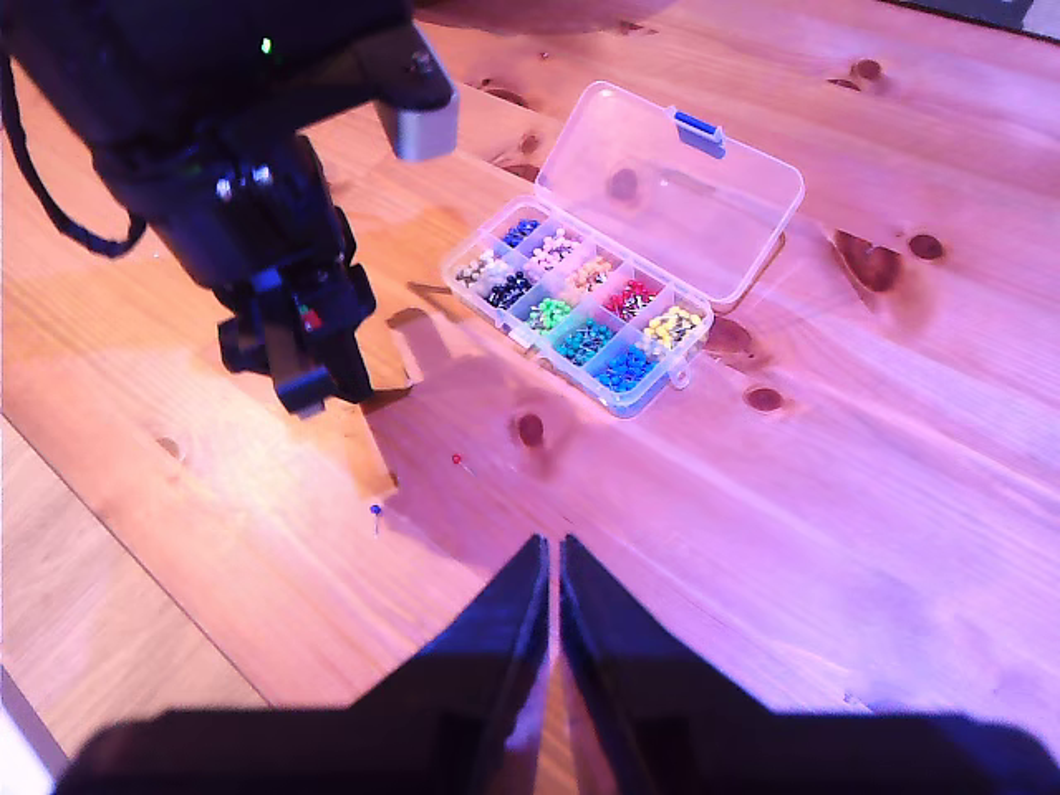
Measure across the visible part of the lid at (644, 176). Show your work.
Physical size ≈ 12.2 cm
Opposite edges: (561, 132), (773, 246)
Size in pixels = √((773 − 561)² + (246 − 132)²) = 241 px
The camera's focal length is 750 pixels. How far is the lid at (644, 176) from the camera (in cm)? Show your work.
Depth = focal length × physical size ÷ size in pixels = 750 × 12.2 ÷ 241 = 38.0 cm
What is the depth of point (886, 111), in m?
0.393
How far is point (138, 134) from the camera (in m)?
0.215
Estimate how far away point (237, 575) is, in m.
0.323
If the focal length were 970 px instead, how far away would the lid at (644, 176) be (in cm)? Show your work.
Depth = focal length × physical size ÷ size in pixels = 970 × 12.2 ÷ 241 = 49.1 cm
